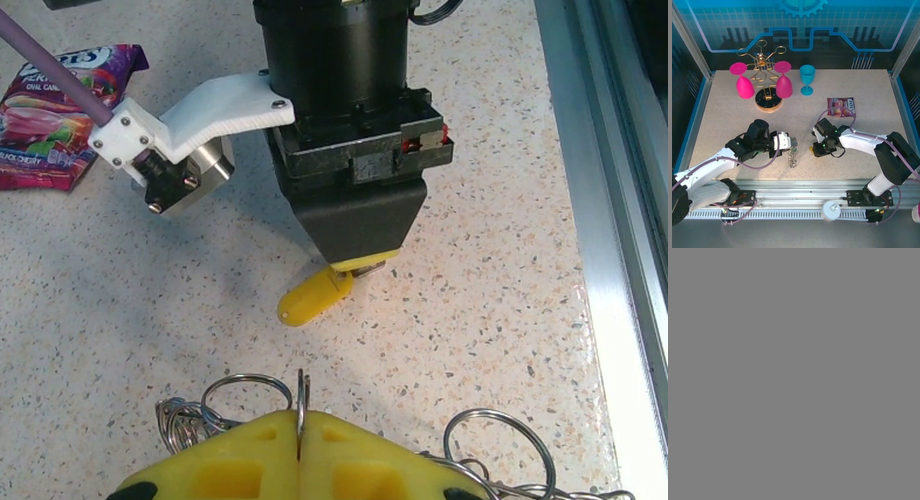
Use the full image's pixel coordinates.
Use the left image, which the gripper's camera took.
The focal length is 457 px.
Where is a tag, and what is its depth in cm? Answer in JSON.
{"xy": [316, 298], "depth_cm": 25.5}
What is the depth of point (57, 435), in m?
0.266
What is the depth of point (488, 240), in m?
0.255
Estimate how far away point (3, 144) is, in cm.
37.1
